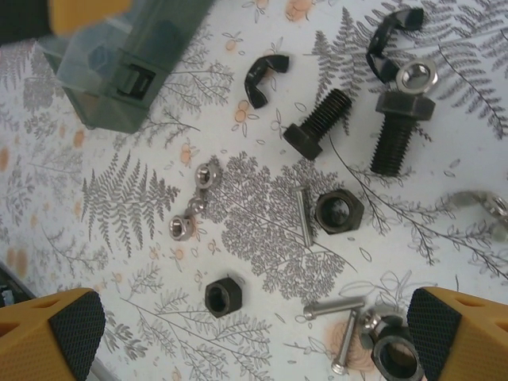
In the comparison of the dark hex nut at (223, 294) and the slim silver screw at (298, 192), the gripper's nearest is the slim silver screw.
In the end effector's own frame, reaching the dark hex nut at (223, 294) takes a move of 2.3 cm to the left, 9.4 cm down and 9.9 cm forward.
